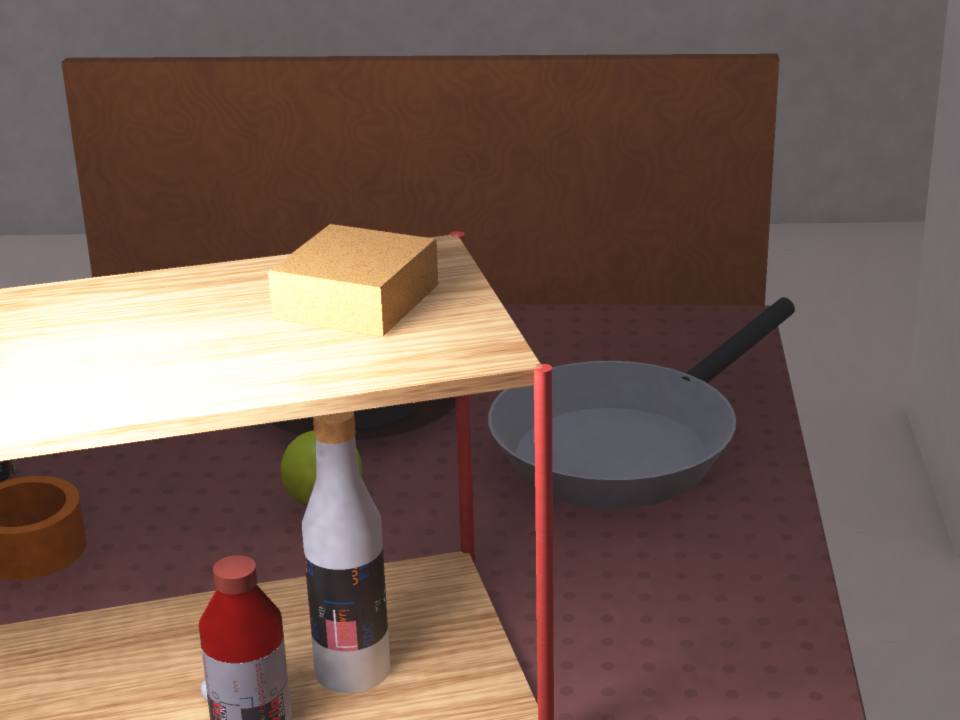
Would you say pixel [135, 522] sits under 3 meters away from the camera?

yes

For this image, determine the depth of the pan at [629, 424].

1.66 meters

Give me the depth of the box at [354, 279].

1.14 meters

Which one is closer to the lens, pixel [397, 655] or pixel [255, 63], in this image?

pixel [397, 655]

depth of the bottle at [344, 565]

1.22 meters

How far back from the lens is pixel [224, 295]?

1.22 meters

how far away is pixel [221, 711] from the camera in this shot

1.19 meters

